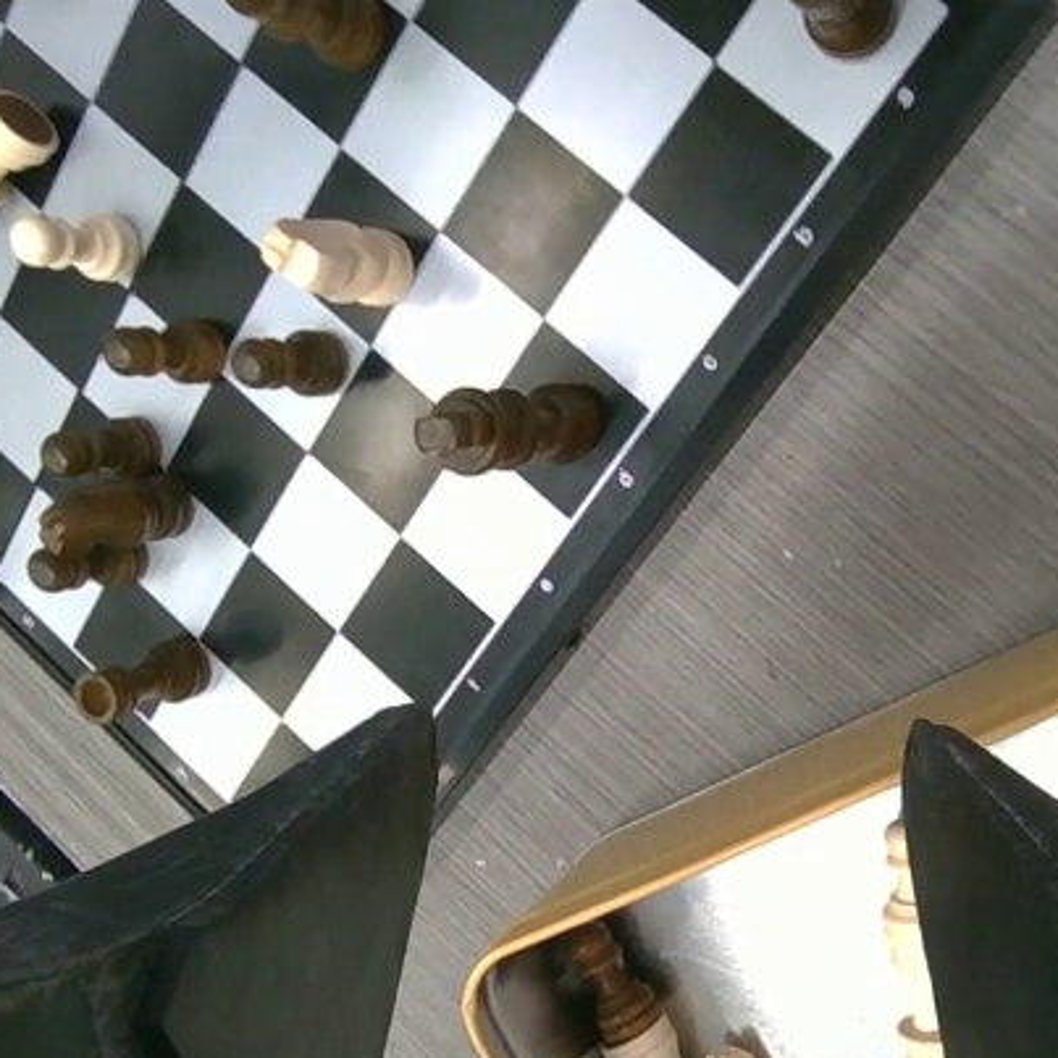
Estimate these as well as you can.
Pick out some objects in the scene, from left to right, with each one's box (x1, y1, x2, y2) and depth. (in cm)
1. light wooden chess piece: [11, 213, 142, 286], 27.2 cm
2. dark brown chess piece: [26, 543, 150, 593], 27.5 cm
3. dark brown chess piece: [39, 417, 163, 478], 28.3 cm
4. dark brown chess piece: [39, 475, 194, 557], 27.9 cm
5. dark brown chess piece: [74, 635, 210, 725], 29.2 cm
6. dark brown chess piece: [100, 320, 228, 383], 26.9 cm
7. dark brown chess piece: [231, 331, 349, 396], 25.9 cm
8. light wooden chess piece: [260, 218, 415, 307], 23.3 cm
9. dark brown chess piece: [415, 383, 606, 475], 21.0 cm

